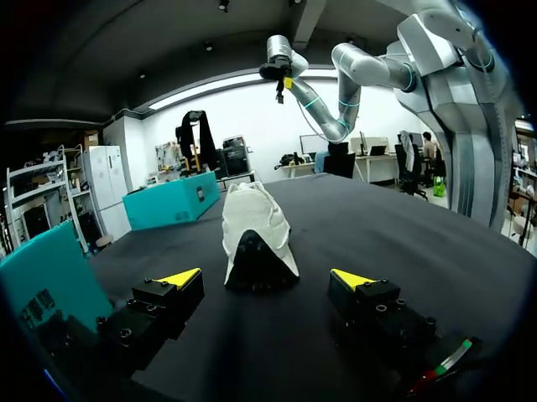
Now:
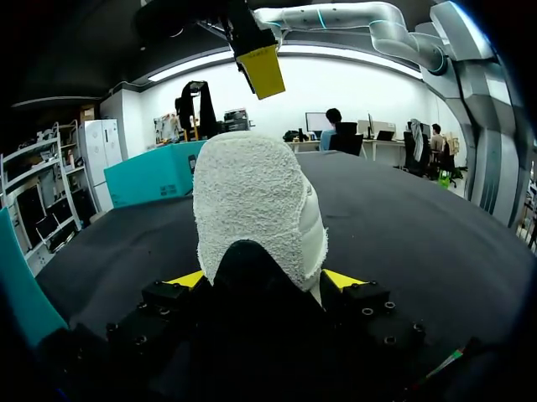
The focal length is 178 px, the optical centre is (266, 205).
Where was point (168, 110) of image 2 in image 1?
[168, 138]
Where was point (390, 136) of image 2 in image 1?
[383, 150]
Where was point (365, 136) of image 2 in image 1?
[358, 154]
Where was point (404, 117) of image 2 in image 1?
[395, 129]
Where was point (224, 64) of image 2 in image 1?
[220, 91]
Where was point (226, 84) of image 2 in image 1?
[223, 111]
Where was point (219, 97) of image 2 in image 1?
[217, 124]
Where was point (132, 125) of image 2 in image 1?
[134, 151]
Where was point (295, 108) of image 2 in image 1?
[289, 133]
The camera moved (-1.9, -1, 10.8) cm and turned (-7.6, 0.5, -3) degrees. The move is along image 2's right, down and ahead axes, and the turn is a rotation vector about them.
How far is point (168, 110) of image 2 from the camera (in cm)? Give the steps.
Same point in image 1: (168, 138)
Lens distortion: too large to triangulate
Depth ≈ 276.7 cm
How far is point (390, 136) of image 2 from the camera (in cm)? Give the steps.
Same point in image 1: (383, 150)
Lens distortion: too large to triangulate
Depth ≈ 250.1 cm
